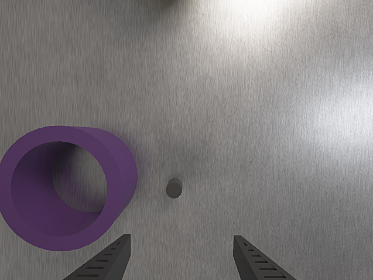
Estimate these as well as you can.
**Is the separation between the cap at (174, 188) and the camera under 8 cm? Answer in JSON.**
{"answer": false}

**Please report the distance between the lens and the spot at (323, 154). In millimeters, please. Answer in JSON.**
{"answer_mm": 203}

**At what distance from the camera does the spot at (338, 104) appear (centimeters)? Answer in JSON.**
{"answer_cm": 20}

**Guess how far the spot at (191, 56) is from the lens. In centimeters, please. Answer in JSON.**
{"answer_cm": 20}

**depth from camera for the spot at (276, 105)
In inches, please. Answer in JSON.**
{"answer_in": 8}

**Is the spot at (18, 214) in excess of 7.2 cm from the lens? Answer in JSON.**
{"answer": true}

